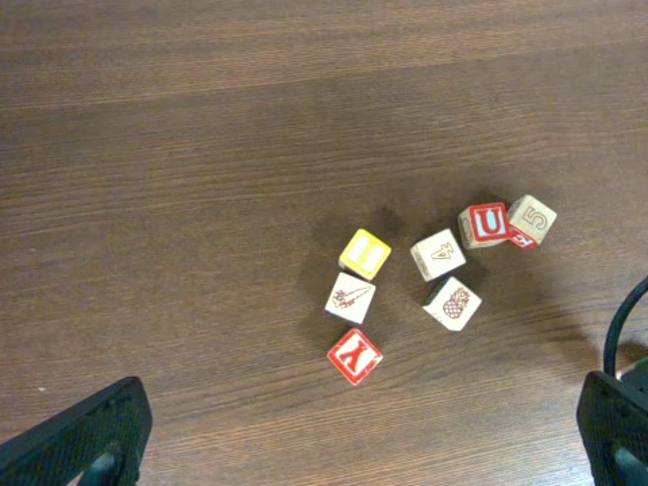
In the real world, how wide is the yellow-faced cube at (x=367, y=250)?
Answer:
30 millimetres
